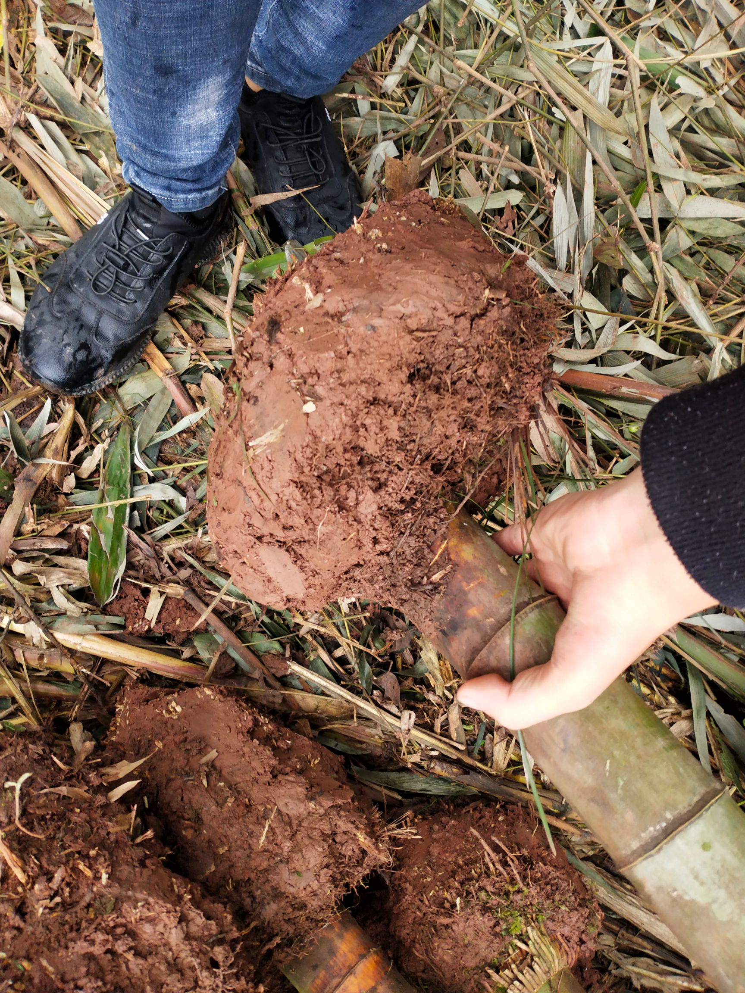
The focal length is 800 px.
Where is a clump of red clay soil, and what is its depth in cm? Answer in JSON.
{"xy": [374, 408], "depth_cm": 48.6}
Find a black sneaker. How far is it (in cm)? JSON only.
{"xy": [113, 290], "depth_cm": 73.6}
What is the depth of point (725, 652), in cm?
72.0
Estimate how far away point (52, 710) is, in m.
0.698
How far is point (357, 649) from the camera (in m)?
0.738
